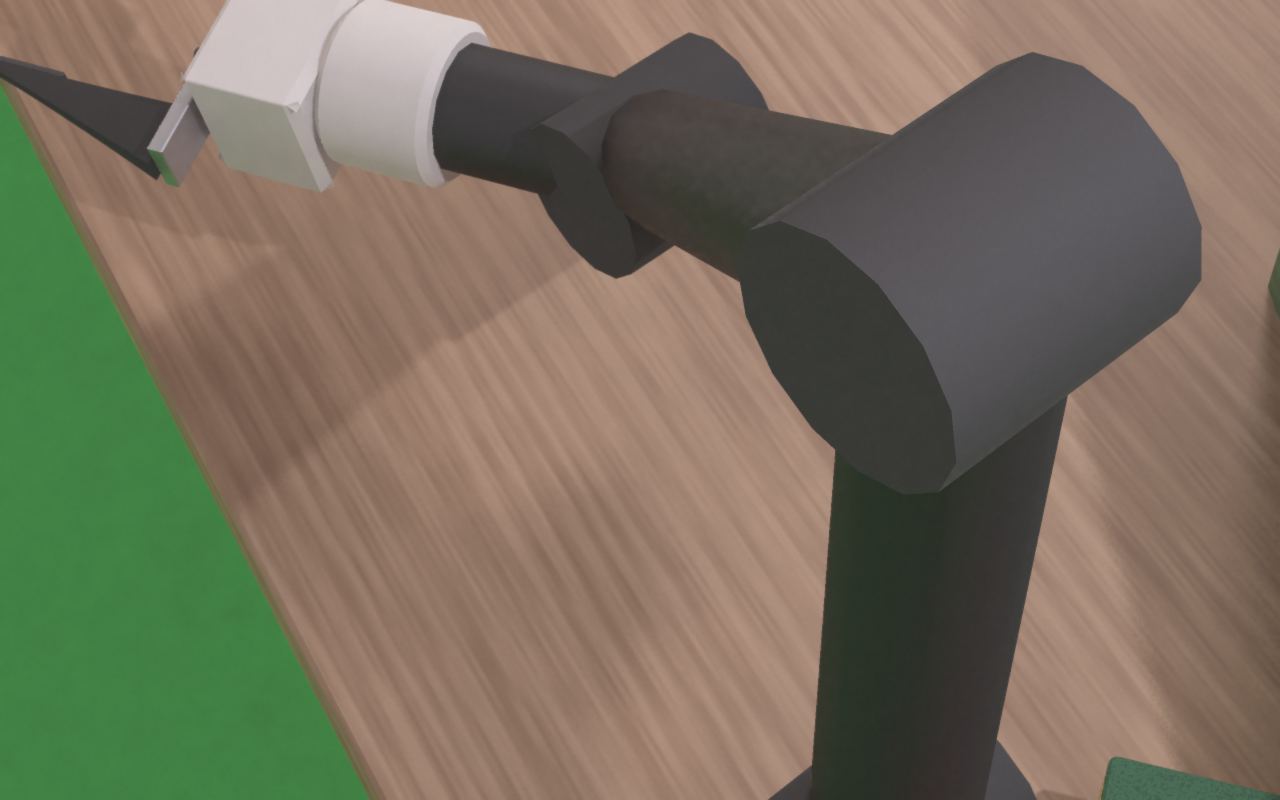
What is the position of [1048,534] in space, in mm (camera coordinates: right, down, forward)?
(140, 46, 806)

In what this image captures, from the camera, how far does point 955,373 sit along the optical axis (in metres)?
0.399

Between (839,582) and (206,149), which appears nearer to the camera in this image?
(839,582)

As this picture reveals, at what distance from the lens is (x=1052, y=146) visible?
413mm

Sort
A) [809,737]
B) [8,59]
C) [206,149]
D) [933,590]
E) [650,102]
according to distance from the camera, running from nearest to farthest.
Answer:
1. [933,590]
2. [650,102]
3. [809,737]
4. [8,59]
5. [206,149]

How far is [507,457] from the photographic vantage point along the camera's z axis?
830 millimetres

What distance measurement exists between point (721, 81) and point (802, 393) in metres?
0.330

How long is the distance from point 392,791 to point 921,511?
0.340 meters

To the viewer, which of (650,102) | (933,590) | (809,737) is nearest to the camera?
(933,590)

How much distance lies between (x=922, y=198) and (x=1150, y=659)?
1.336ft

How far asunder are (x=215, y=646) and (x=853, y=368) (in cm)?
137.0

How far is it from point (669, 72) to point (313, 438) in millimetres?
190

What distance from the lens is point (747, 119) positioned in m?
0.586

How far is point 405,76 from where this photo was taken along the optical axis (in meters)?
0.770

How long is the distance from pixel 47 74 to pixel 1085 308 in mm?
510

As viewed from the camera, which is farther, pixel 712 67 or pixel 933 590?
pixel 712 67

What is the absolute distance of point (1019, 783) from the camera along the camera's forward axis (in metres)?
0.611

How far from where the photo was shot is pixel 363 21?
782 mm

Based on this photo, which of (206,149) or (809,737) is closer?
(809,737)

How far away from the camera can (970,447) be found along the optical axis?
409 millimetres

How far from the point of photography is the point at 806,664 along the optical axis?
77.8 cm

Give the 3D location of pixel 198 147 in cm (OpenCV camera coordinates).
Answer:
(-15.2, -8.7, 81.2)

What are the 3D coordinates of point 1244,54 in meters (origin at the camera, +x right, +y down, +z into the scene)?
(0.241, -0.138, 0.937)
